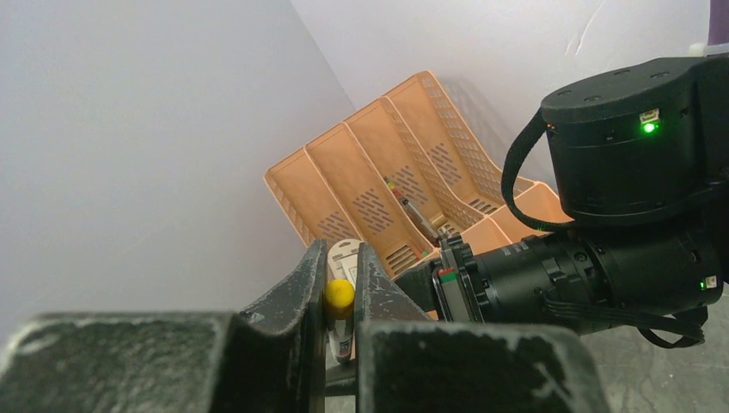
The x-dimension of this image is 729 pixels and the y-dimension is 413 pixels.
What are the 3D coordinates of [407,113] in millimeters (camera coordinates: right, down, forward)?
(80, -177, 687)

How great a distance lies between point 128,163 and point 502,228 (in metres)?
0.544

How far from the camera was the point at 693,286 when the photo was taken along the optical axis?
16.8 centimetres

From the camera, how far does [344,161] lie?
691 millimetres

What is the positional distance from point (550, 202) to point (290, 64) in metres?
0.561

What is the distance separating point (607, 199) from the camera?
0.163 meters

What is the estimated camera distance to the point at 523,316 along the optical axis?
0.181 metres

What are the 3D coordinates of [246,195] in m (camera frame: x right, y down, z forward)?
(-0.210, -0.023, 0.664)

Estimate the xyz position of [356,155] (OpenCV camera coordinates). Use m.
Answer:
(-0.013, -0.099, 0.691)

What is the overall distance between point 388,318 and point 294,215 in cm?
59.7

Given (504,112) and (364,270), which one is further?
(504,112)

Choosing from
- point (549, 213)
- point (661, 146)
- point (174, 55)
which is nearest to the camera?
point (661, 146)

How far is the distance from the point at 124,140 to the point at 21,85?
129 millimetres

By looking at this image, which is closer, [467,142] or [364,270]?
[364,270]

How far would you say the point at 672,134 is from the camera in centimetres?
14.5

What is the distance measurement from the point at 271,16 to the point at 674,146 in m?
0.763

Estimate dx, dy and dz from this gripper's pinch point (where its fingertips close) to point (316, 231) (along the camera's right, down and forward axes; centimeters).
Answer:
(-8.3, 2.6, 55.8)

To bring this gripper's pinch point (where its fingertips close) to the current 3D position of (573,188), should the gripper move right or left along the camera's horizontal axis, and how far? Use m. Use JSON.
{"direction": "right", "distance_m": 0.104}

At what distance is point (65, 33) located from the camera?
52.2cm

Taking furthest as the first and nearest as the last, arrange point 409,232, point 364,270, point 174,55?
point 409,232, point 174,55, point 364,270

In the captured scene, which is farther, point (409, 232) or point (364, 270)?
point (409, 232)

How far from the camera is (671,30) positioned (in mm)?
460

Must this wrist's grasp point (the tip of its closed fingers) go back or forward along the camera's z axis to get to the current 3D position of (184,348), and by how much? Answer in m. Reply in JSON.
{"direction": "back", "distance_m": 0.117}

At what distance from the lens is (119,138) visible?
54.7 centimetres

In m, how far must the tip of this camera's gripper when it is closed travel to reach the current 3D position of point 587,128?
0.111

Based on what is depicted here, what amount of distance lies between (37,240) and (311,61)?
22.42 inches

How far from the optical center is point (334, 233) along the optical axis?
71.5cm
